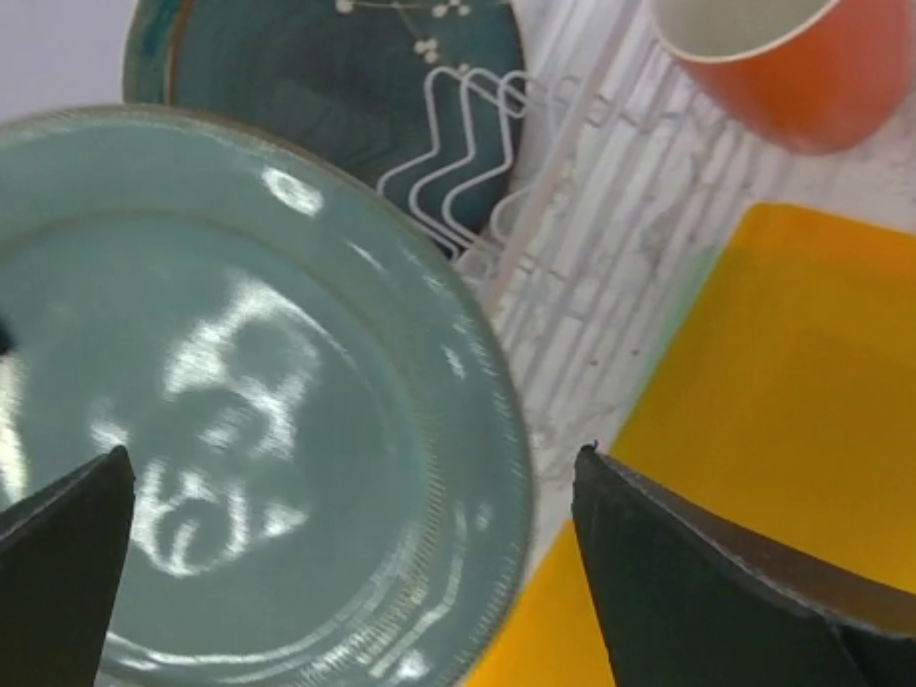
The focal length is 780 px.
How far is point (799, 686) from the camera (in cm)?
7.3
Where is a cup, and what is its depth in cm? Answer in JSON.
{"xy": [785, 10], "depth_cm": 32.8}
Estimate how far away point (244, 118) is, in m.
0.38
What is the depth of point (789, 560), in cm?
9.2
